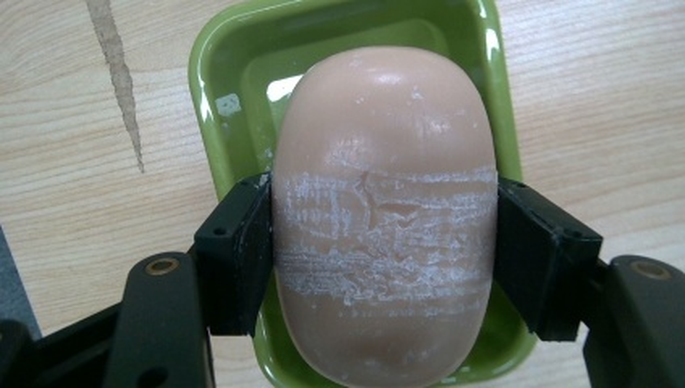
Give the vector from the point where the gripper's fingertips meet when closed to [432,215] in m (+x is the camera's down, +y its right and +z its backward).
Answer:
(-0.003, 0.011, 0.034)

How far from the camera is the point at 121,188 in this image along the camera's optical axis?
0.149m

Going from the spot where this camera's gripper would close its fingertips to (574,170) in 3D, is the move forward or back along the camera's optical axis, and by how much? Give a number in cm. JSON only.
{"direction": "forward", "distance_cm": 2.3}

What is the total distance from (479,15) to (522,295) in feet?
0.245

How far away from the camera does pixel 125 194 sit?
5.86 inches

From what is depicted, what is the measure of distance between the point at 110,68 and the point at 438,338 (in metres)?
0.157

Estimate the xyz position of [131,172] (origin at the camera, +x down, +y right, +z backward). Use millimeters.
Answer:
(-9, -89, -147)

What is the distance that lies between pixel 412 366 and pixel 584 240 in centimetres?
4.7

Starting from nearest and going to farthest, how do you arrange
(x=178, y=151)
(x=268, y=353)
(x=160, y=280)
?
(x=160, y=280)
(x=268, y=353)
(x=178, y=151)

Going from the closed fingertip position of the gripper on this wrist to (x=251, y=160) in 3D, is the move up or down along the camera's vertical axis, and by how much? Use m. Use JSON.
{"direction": "up", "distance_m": 0.019}

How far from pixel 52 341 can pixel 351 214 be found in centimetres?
6.1

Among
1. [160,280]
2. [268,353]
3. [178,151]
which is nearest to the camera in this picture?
[160,280]

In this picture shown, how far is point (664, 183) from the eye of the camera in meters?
0.136

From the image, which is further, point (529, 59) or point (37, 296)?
point (37, 296)

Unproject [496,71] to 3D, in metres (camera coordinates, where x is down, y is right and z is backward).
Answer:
(-0.034, 0.043, -0.098)

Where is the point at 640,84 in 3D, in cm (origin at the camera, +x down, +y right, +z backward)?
(-4.2, 11.3, -13.2)

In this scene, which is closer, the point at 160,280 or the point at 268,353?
the point at 160,280

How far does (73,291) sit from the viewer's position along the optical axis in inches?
6.14

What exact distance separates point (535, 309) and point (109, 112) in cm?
16.6

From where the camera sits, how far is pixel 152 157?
0.146 metres

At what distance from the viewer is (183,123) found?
14.3 cm

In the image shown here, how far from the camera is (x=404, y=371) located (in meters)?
0.084

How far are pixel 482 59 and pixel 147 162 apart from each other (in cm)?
13.3

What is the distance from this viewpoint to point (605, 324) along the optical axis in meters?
0.066

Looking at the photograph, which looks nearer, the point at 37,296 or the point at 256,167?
the point at 256,167

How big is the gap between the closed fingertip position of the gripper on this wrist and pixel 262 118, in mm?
54

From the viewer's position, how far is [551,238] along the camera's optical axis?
70mm
